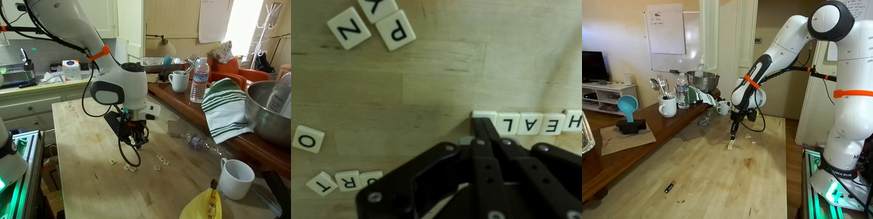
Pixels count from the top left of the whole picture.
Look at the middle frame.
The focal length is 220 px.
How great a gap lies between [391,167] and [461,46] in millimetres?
112

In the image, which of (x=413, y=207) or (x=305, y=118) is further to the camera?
(x=305, y=118)

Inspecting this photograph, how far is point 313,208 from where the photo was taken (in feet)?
0.658

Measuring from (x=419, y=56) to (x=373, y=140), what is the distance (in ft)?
0.247

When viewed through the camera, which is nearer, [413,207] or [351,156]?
[413,207]

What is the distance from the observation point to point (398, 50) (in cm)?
14.5

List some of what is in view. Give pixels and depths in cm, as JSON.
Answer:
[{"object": "end tile", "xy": [484, 114], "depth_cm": 16.9}, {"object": "half-hidden tile", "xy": [369, 177], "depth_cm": 18.5}, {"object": "tabletop", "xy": [431, 88], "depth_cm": 15.9}]

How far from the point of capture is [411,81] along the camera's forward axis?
0.155 meters

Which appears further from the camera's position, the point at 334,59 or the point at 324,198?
the point at 324,198

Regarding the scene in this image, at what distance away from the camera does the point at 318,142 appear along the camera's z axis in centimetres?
16.6

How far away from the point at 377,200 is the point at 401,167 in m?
0.022

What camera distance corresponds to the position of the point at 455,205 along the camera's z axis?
0.277 ft

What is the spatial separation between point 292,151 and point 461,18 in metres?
0.159

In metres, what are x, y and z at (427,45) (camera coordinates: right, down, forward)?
(-0.006, -0.041, 0.145)

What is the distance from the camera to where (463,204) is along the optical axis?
8.4cm

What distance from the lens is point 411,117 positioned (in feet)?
0.550

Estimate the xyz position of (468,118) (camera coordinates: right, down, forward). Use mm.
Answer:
(25, 7, 172)

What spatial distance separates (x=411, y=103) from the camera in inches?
6.40
